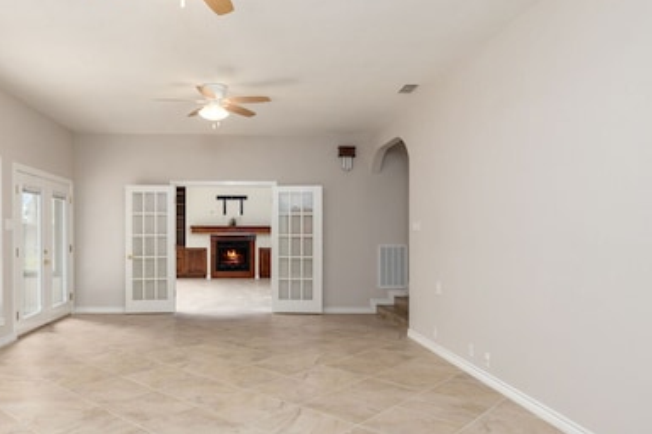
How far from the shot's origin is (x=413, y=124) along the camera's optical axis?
5.77 metres

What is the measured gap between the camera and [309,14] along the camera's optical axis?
3428 mm

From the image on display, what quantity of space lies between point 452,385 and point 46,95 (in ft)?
16.6

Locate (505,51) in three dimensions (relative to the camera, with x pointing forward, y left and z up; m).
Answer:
(3.87, -1.30, 1.24)

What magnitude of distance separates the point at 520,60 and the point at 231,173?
457 centimetres

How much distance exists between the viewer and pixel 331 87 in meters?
5.13

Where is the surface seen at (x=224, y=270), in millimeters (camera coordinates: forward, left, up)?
(12565, 2874, -1507)

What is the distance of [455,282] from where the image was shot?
15.1 ft

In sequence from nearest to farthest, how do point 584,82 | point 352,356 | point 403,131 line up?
point 584,82 → point 352,356 → point 403,131

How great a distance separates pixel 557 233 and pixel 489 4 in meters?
1.61

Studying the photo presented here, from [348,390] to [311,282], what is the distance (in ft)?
12.3

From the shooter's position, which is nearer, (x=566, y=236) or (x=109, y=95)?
(x=566, y=236)

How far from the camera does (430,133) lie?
5.27 meters

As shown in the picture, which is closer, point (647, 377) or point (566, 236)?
point (647, 377)

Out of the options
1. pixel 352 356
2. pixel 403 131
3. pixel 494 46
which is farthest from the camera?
pixel 403 131

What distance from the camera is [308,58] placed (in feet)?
14.0

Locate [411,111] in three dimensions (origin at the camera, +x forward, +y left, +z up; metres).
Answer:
(5.85, -0.95, 1.25)

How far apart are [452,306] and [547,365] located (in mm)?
1413

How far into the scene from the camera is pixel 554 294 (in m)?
3.24

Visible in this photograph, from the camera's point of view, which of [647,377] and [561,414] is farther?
[561,414]

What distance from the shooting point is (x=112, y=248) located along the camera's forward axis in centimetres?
677

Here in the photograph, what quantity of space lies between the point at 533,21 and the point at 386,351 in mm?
3218

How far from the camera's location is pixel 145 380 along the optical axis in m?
3.62
